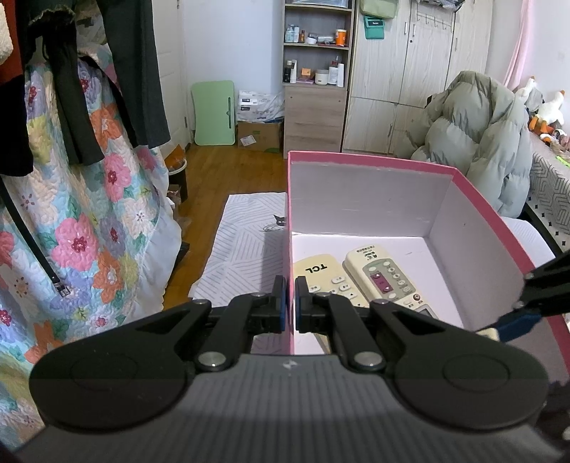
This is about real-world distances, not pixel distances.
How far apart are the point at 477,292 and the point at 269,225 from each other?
10.49 inches

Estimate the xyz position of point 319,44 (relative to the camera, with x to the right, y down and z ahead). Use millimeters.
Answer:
(231, -1282, 1610)

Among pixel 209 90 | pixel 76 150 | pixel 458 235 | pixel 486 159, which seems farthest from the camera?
pixel 209 90

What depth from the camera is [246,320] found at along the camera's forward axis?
0.274ft

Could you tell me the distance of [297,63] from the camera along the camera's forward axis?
1.811 m

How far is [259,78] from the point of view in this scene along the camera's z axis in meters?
1.989

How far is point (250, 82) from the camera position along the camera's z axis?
2.015 meters

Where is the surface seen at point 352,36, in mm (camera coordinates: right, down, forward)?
(456, -1290, 1488)

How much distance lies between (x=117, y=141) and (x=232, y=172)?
3.899 ft

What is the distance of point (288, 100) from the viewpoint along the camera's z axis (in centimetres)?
183.1

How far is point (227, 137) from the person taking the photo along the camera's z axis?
2298 millimetres

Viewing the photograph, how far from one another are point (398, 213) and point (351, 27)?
70.55 inches

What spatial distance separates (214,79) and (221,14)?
0.597m

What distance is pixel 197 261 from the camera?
1.245 m

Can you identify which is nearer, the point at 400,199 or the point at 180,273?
the point at 400,199

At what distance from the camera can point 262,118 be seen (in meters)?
2.050

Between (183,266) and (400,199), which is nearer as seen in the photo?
(400,199)

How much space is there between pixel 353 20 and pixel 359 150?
40.86 inches

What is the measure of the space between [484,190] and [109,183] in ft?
4.213

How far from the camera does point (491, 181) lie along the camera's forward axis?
682mm

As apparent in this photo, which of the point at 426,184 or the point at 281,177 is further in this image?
the point at 281,177

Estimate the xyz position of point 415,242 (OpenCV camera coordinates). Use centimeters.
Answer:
(17.6, 2.8, 33.3)

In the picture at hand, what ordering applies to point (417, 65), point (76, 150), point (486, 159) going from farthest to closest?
point (417, 65)
point (486, 159)
point (76, 150)
